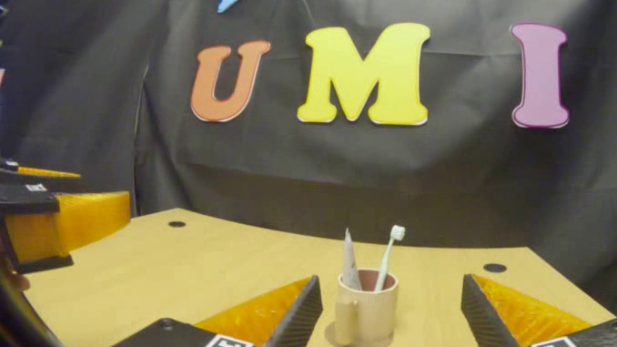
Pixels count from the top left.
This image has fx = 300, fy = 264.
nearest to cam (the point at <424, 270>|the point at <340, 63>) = point at <424, 270>
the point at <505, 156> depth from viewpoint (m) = 0.575
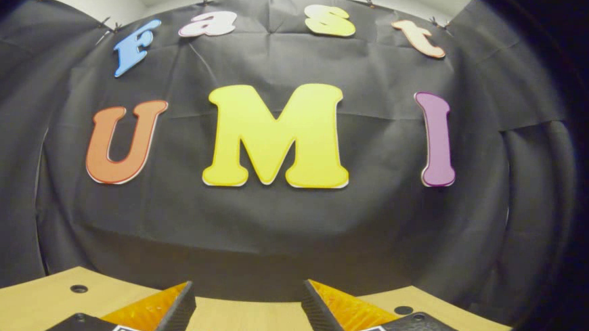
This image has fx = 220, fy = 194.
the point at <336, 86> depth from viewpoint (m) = 0.578
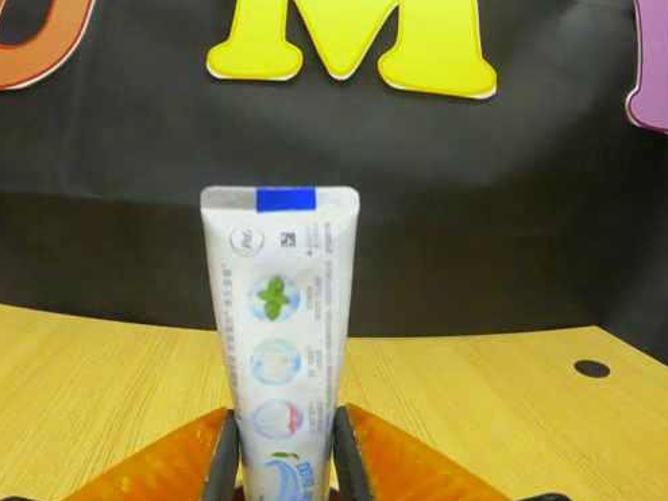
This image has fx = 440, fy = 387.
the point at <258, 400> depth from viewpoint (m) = 0.116
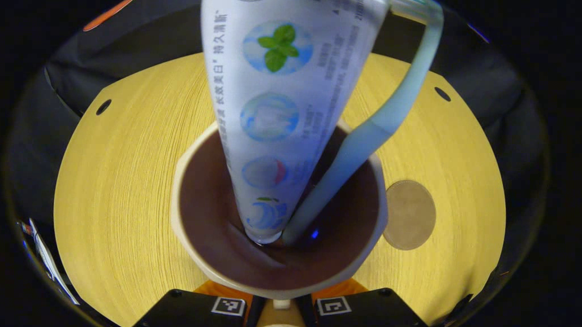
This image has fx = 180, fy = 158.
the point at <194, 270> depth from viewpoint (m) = 0.114
